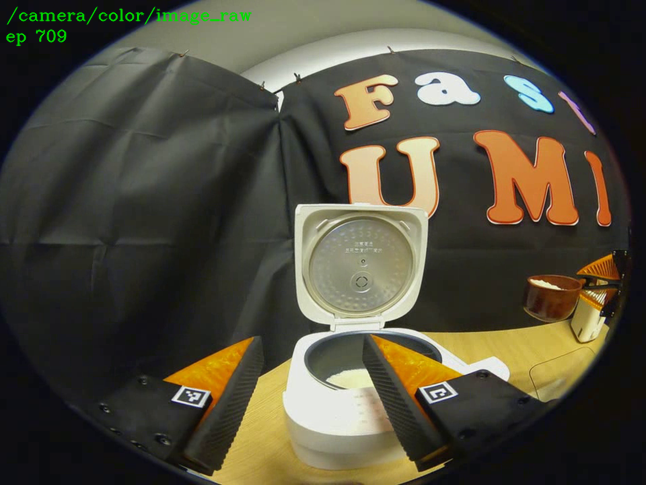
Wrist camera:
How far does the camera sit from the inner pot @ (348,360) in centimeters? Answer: 35.2 centimetres
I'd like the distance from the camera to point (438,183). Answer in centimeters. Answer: 53.9 centimetres
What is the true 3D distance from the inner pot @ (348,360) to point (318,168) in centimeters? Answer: 77.2 centimetres
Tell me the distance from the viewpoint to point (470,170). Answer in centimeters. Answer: 47.4 centimetres
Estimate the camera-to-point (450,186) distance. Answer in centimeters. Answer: 51.8 centimetres
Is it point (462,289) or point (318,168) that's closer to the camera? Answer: Point (462,289)
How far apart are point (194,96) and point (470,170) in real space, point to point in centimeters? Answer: 102.8 centimetres
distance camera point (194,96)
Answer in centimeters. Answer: 55.9 centimetres
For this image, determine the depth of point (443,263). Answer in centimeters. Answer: 55.3 centimetres
